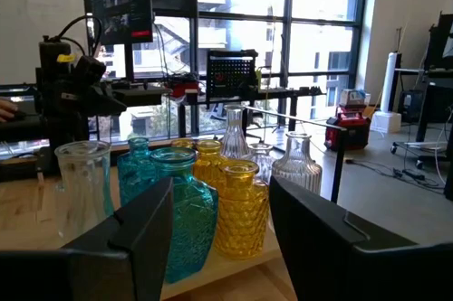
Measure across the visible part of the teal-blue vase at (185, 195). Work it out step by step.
Physical size ≈ 13.0 cm
Opposite edges: (180, 147), (195, 271)
Apparent size = √((195 − 180)² + (271 − 147)²) = 125 px
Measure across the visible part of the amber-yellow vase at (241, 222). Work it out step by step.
Physical size ≈ 10.9 cm
Opposite edges: (239, 259), (246, 161)
Apparent size = √((246 − 239)² + (259 − 161)²) = 98 px
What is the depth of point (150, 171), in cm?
29.0
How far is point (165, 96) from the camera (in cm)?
125.0
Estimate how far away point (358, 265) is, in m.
0.06
